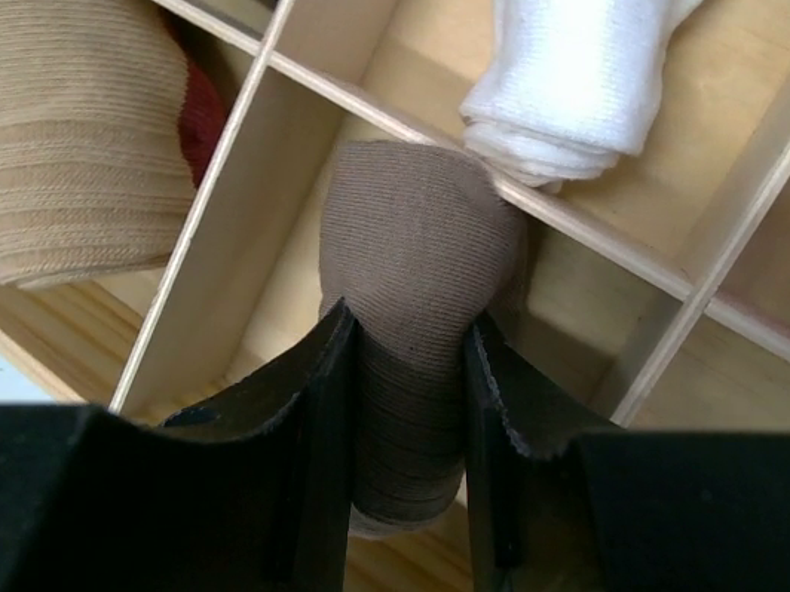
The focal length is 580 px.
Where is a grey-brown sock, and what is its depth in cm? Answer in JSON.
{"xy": [420, 239], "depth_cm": 12.1}
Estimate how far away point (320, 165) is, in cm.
18.3
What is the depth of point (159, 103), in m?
0.162
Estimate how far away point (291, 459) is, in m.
0.068
